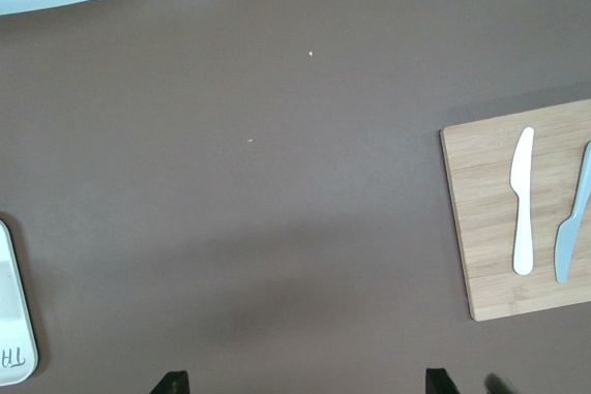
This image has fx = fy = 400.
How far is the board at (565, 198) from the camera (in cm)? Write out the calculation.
Real size ≈ 23.7 cm
Edges: (550, 106), (583, 301)
Size in pixels = √((583 − 550)² + (301 − 106)²) = 198 px
Distance = focal length × real size ÷ size in pixels = 400 × 23.7 ÷ 198 = 47.9 cm
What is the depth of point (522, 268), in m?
0.478
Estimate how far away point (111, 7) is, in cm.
47.6
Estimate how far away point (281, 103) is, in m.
0.482
